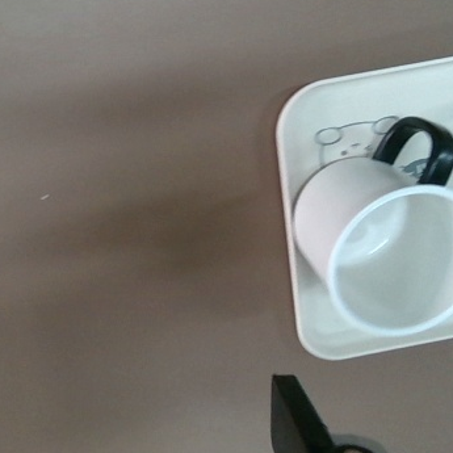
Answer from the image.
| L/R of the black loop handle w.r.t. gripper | right |
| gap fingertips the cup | 28 centimeters |
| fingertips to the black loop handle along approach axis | 13 centimeters |
